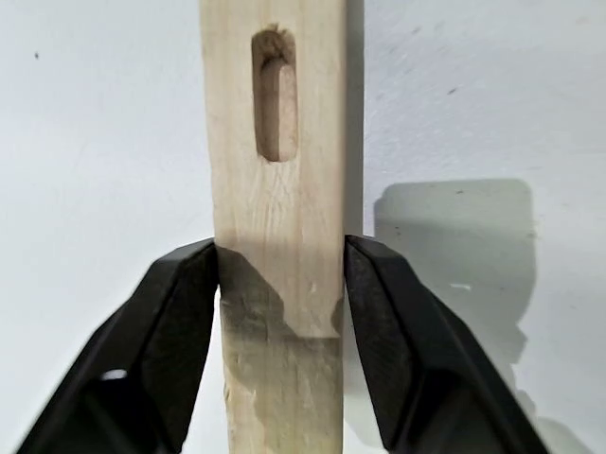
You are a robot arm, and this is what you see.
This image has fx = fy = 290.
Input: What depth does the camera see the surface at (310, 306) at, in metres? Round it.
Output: 0.09 m
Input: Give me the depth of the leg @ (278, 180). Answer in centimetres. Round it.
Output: 8 cm
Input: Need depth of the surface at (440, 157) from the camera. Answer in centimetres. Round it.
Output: 9 cm
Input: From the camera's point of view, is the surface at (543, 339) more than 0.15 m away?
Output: No
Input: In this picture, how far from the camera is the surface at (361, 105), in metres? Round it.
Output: 0.10 m
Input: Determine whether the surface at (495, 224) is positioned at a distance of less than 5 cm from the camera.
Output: No
